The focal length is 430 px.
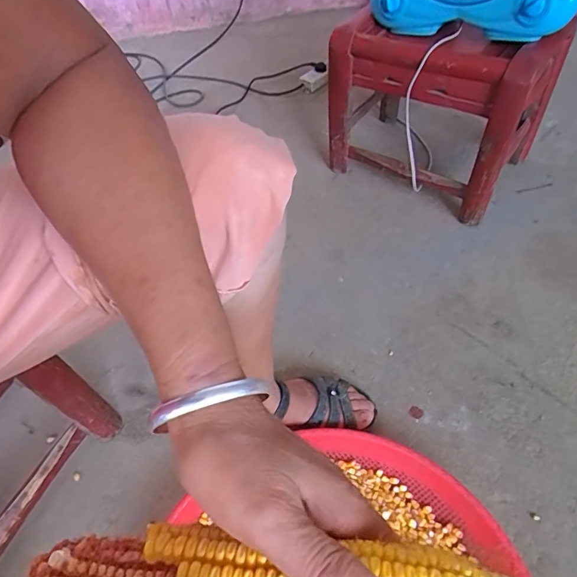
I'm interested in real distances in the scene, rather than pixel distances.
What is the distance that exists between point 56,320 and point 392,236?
2.384 ft

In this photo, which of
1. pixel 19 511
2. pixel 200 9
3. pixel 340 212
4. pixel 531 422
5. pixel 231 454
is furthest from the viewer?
pixel 200 9

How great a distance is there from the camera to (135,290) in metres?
0.219

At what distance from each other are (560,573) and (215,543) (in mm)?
554

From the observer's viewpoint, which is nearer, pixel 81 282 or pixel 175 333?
pixel 175 333

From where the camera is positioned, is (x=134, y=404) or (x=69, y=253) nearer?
(x=69, y=253)

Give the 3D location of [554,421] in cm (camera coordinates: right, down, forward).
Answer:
(40.3, 20.2, 63.3)

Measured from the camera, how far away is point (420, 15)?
2.604 feet

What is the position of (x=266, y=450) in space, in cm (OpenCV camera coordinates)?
(-1.0, 7.0, 18.3)

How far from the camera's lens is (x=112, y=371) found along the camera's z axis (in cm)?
75.9

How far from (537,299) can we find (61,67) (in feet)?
2.676

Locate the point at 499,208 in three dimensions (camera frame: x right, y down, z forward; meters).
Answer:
(0.468, -0.176, 0.945)

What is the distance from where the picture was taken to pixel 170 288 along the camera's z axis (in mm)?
219

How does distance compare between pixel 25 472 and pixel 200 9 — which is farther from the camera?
pixel 200 9

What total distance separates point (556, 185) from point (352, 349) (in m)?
0.668

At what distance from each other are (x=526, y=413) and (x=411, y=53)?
2.127 ft

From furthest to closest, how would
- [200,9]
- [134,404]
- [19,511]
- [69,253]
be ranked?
[200,9], [134,404], [19,511], [69,253]

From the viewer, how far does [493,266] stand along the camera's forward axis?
0.846 meters

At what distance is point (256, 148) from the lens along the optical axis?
31.7cm

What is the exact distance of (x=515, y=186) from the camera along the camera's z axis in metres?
1.014

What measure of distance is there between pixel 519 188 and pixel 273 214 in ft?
2.962

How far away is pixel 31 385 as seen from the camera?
545mm

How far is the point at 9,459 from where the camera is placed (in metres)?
0.690
